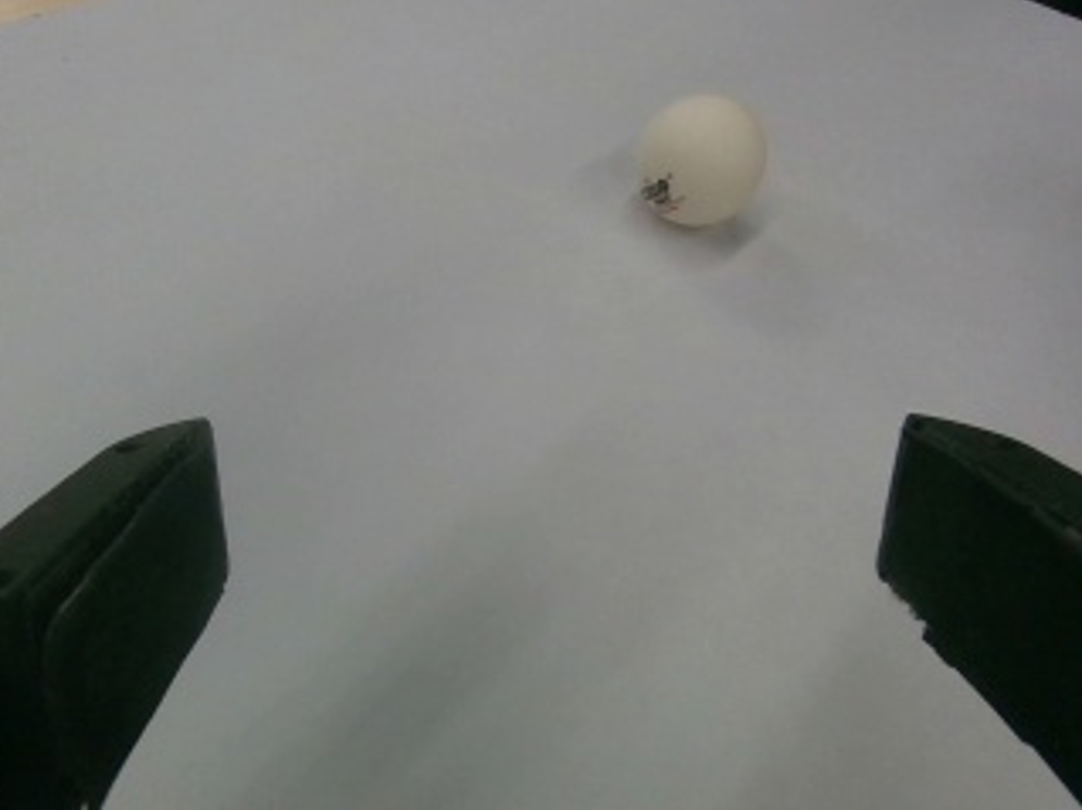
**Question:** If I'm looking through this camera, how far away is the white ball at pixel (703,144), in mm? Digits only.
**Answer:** 215

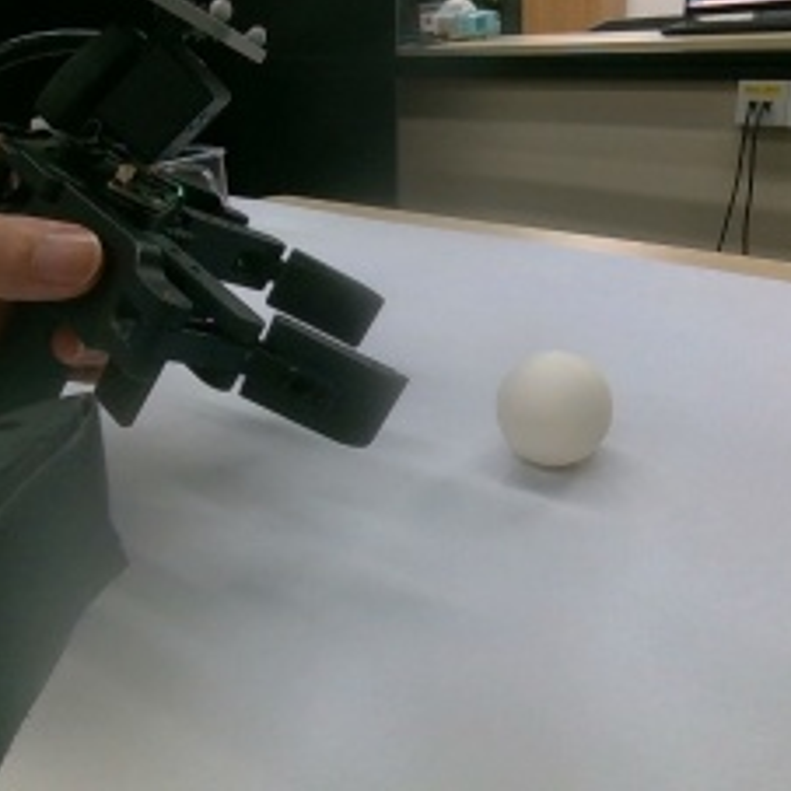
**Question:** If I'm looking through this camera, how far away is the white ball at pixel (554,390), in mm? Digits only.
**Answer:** 251

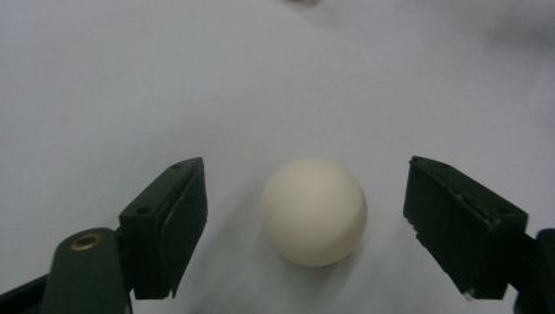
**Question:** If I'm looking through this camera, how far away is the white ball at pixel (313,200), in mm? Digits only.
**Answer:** 92

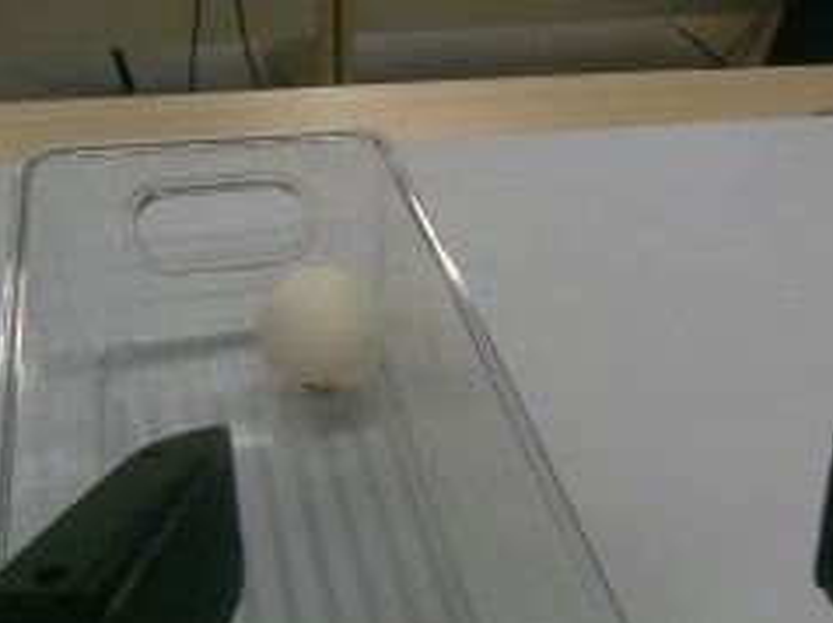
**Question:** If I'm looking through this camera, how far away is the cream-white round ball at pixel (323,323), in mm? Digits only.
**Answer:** 226

